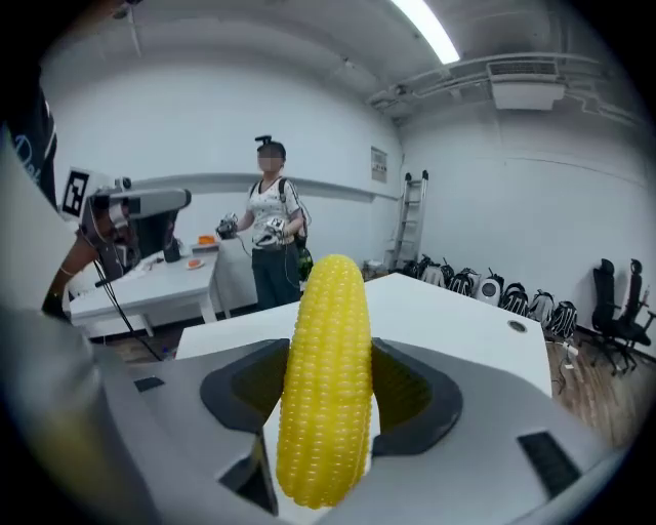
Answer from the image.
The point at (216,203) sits 123.0 centimeters from the camera.
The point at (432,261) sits 241.3 centimeters from the camera.
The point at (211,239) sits 121.2 centimeters from the camera.
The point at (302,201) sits 174.4 centimeters from the camera.
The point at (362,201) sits 226.5 centimeters from the camera.
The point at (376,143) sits 208.5 centimeters from the camera.
